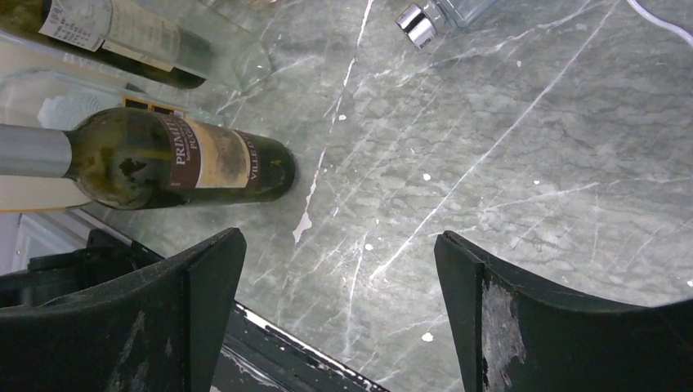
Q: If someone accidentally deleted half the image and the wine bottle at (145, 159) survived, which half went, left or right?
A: Right
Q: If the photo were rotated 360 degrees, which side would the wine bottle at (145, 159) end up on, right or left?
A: Left
